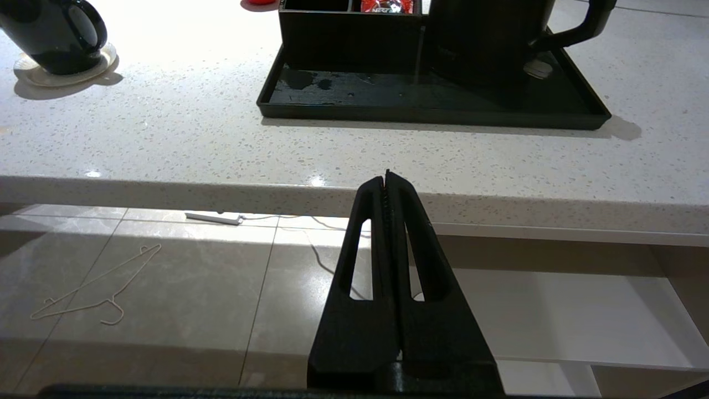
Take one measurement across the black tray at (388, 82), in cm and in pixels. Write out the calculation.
Physical span ~ 34.7 cm
Edge pixels: (267, 78), (593, 90)
Apparent span = sqrt((593 - 267)**2 + (90 - 78)**2) = 326 px
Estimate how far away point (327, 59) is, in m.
0.425
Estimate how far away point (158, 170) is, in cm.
30.4
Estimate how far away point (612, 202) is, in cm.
29.3
